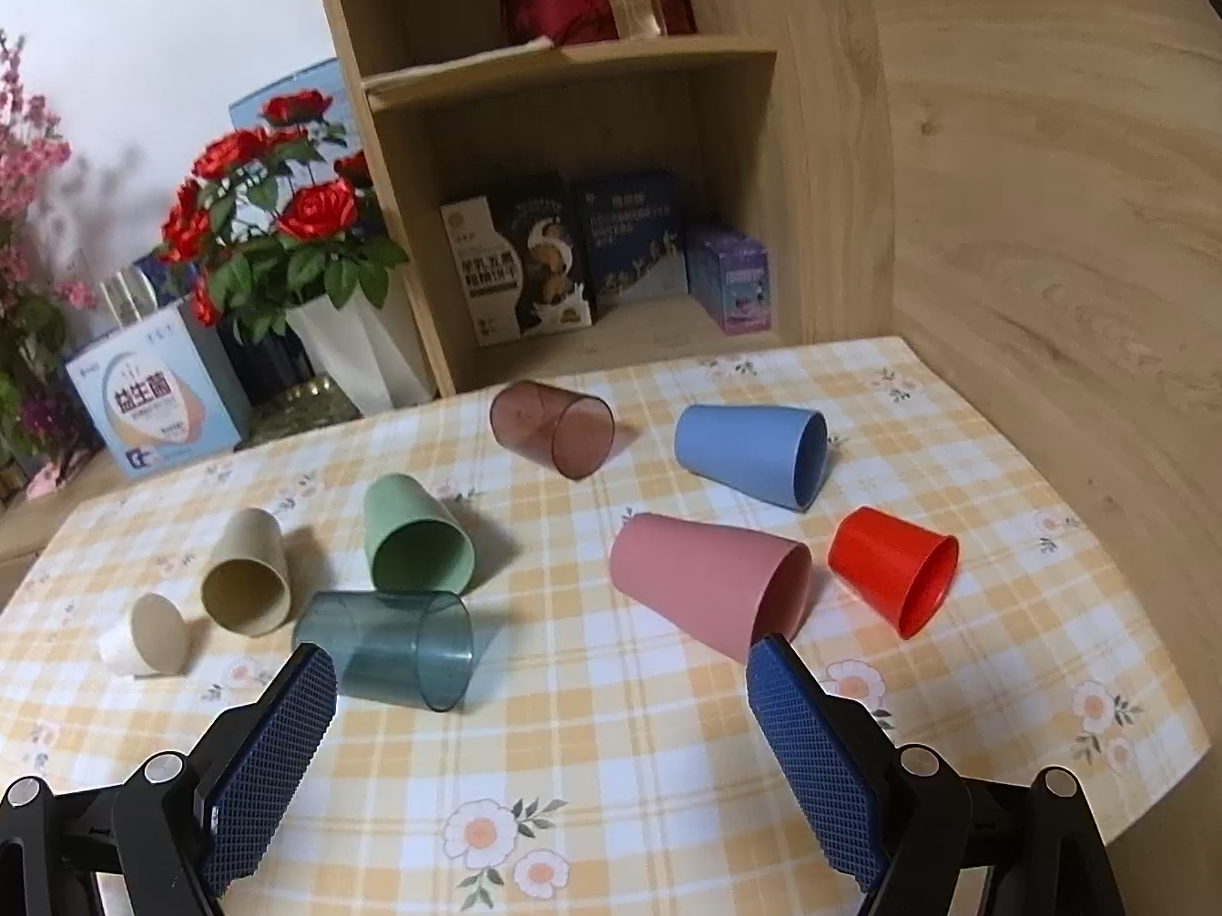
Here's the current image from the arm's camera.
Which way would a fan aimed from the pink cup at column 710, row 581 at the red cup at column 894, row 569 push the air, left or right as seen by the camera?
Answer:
Right
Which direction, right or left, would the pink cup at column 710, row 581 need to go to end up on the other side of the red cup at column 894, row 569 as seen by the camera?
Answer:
Right
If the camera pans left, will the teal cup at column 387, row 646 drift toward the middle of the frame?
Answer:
Yes
